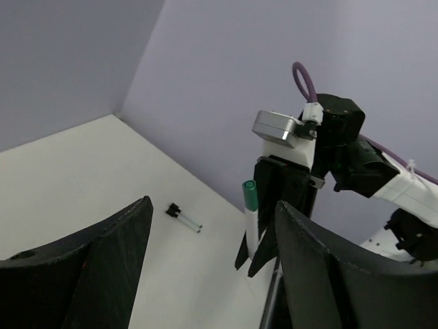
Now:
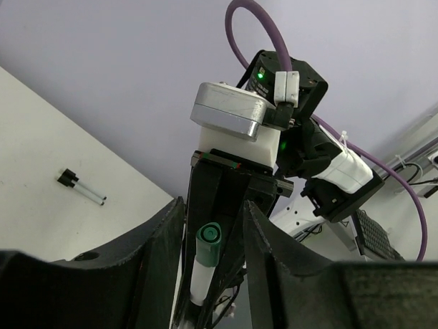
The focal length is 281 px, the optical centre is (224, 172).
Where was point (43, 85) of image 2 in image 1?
[156, 137]
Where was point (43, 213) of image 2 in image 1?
[155, 238]
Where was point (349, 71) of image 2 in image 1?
out of view
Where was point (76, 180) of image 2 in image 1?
[179, 211]
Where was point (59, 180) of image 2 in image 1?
[167, 212]
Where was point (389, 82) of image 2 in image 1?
out of view
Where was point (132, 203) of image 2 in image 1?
[224, 231]
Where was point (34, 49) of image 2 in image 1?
[151, 111]
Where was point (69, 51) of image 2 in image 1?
[173, 109]
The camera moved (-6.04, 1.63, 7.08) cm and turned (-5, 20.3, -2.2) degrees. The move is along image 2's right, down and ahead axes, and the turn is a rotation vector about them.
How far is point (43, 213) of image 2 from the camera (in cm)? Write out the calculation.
Same point in image 1: (155, 238)
Lens distortion: small
Corrected for the turn = (155, 238) rotated by (5, -20.3, 2.2) degrees = (34, 216)
Shift in x = 34 − 43 = -9 px, too small to triangulate
Depth by eye ≈ 50.8 cm
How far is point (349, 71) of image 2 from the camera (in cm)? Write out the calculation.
Same point in image 1: out of view, so can't triangulate
Depth by eye ≈ 73.2 cm
